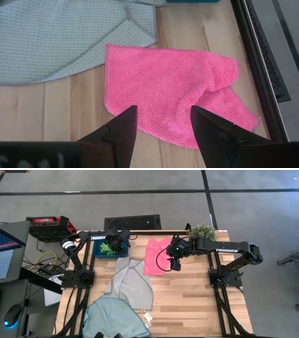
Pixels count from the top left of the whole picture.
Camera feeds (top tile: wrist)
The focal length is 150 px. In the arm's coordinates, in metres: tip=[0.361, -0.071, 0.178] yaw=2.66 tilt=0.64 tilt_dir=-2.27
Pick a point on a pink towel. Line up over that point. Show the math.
Pink towel: at (172, 93)
Spot straight below the gripper: (139, 120)
Gap right in the picture ≈ 0.066 m
Gap up in the picture ≈ 0.054 m
Picture right, in the arm's axes = (cos(yaw), sin(yaw)) = (cos(2.66), sin(2.66)) = (-0.886, 0.463)
Picture up, in the arm's axes = (-sin(yaw), cos(yaw)) = (-0.463, -0.886)
Move = gap right × picture right + gap up × picture up = 0.066 × (-0.886, 0.463) + 0.054 × (-0.463, -0.886) = (-0.083, -0.017) m
New position = tip + move = (0.361, -0.071) + (-0.083, -0.017) = (0.278, -0.088) m
Distance to move = √((-0.083)² + (-0.017)²) = 0.085 m
Lined up before the move (within 0.02 m)? 0.085 ≥ 0.02, so no
